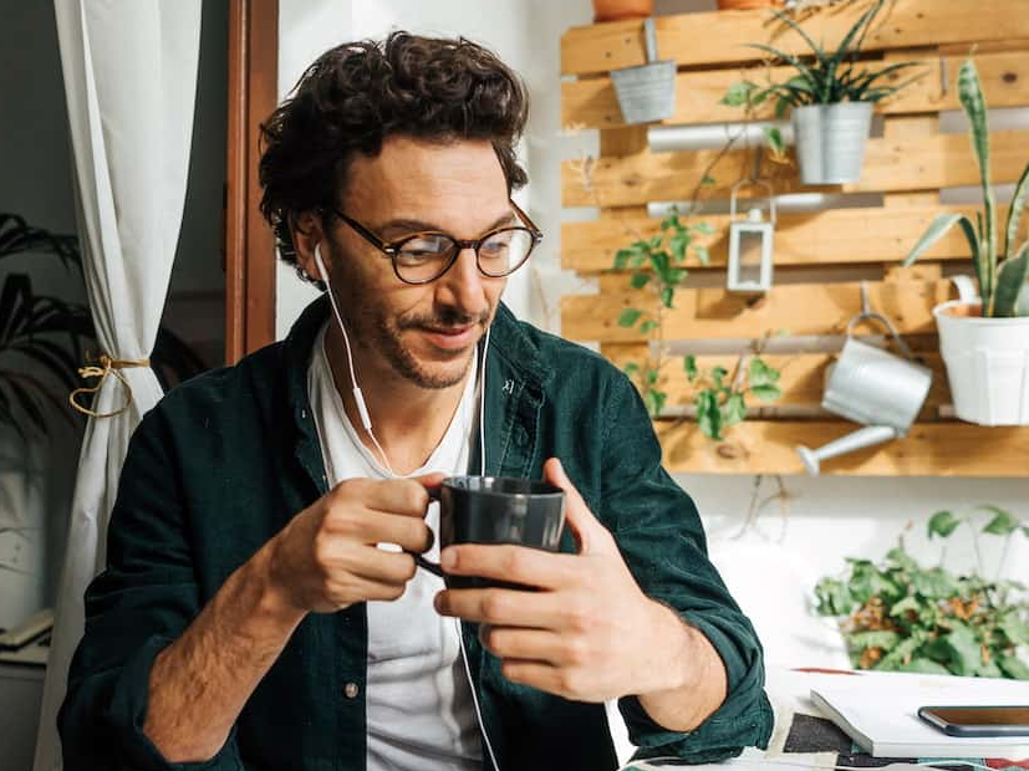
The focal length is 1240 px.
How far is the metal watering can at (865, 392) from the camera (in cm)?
252.3
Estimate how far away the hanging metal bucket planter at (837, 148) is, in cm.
252.3
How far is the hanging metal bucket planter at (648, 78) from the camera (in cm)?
266.6
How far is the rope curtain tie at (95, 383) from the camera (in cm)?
203.9
